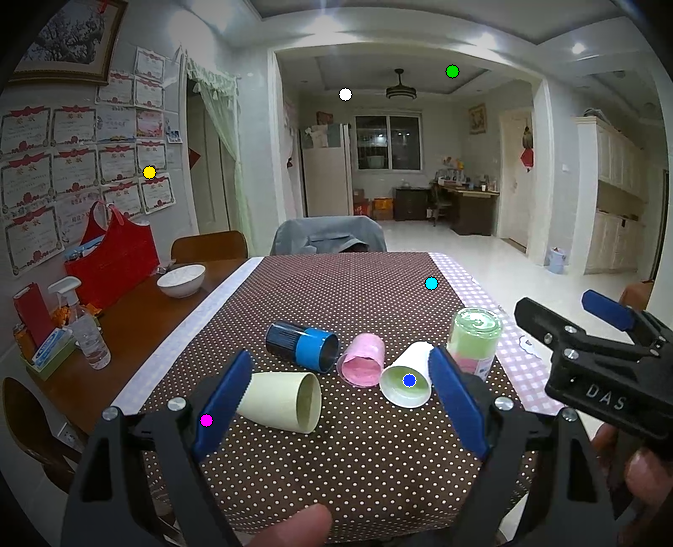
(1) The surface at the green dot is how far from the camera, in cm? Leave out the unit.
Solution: 265.3
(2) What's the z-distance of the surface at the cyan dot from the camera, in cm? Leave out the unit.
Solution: 67.0
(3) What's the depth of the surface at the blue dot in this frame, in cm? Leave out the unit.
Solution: 34.5
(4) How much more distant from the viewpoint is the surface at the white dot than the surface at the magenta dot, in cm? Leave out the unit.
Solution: 397.8
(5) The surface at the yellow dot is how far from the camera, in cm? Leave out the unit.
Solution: 104.3
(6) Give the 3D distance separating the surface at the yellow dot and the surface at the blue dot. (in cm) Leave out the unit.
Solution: 151.3
